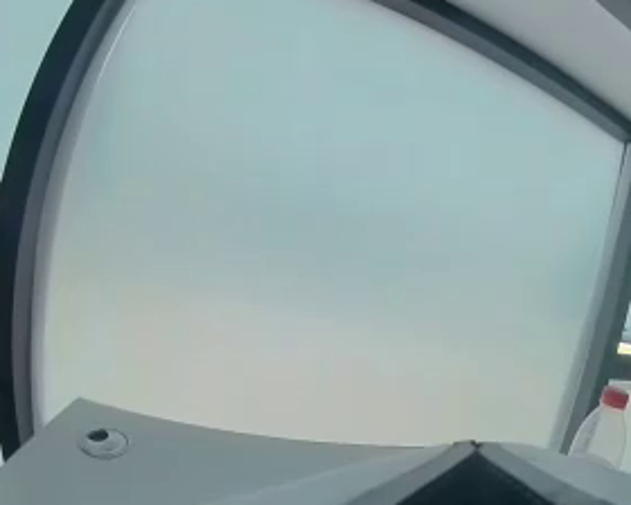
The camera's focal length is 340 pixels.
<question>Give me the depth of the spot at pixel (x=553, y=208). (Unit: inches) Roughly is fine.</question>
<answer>34</answer>
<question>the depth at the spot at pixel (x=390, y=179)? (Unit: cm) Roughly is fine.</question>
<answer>85</answer>
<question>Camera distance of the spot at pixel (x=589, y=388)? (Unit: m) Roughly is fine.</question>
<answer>0.81</answer>
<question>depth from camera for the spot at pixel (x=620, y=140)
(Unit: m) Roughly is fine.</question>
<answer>0.84</answer>
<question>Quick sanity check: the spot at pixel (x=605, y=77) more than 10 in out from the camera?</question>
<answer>Yes</answer>
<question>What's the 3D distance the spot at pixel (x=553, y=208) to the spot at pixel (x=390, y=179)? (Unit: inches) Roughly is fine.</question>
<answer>21</answer>
